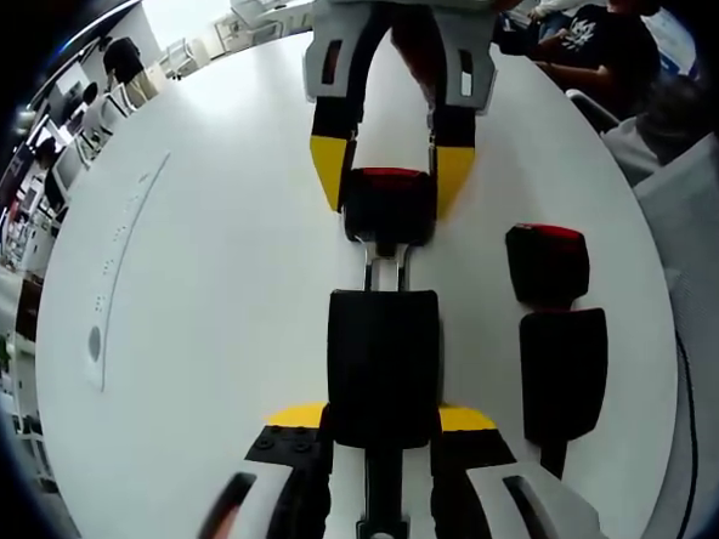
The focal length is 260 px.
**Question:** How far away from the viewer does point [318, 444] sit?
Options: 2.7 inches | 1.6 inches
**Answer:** 2.7 inches

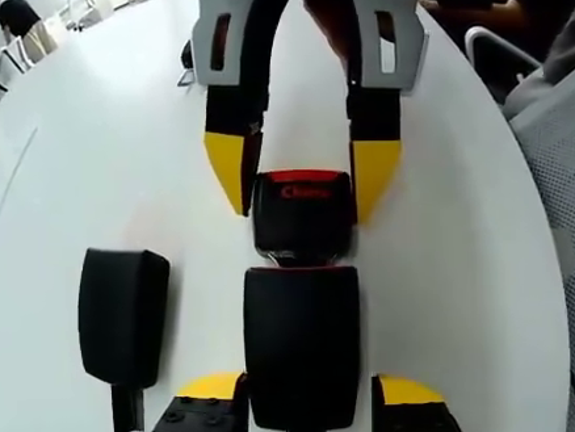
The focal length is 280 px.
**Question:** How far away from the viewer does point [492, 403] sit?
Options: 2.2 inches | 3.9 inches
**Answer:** 3.9 inches

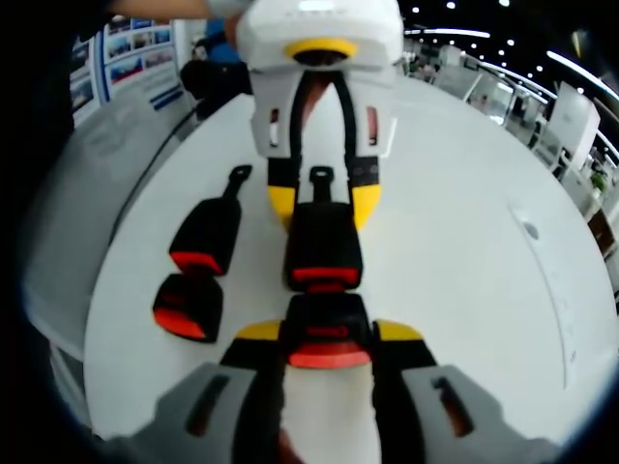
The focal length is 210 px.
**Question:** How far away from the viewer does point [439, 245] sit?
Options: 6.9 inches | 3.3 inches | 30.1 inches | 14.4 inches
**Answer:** 6.9 inches

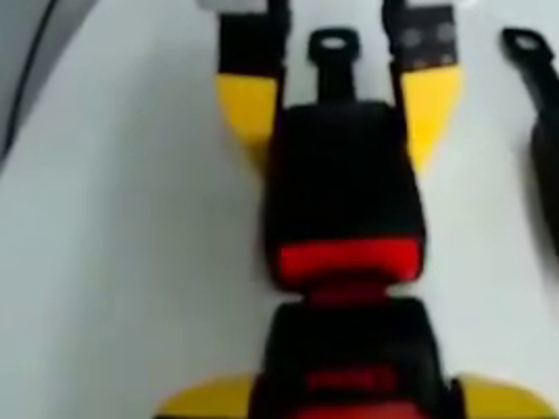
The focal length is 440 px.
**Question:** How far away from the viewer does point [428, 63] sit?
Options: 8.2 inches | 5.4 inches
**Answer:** 5.4 inches

